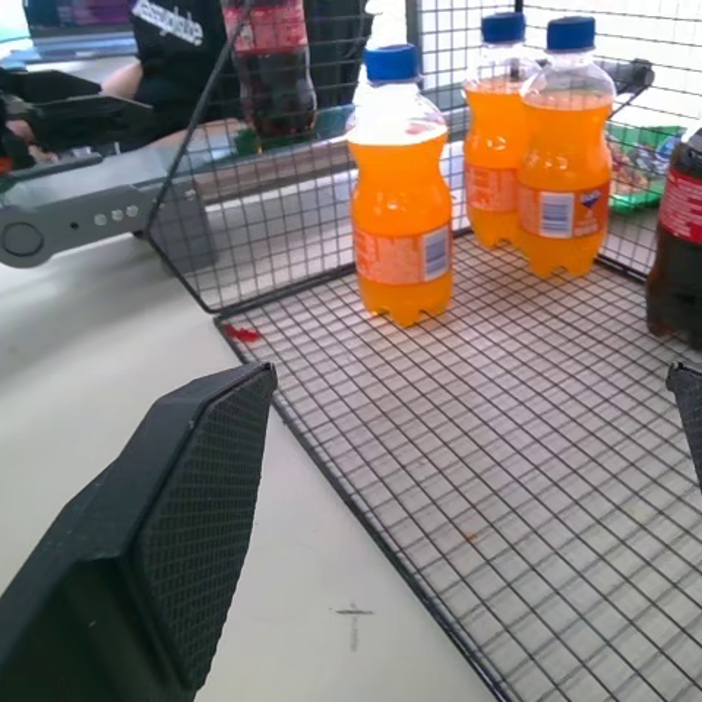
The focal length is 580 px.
The longest measurement of the orange bottles is around 16.1cm.
From the viewpoint of this photo, the orange bottles is 32.8cm away.
The real-world width of the orange bottles is close to 5.4cm.
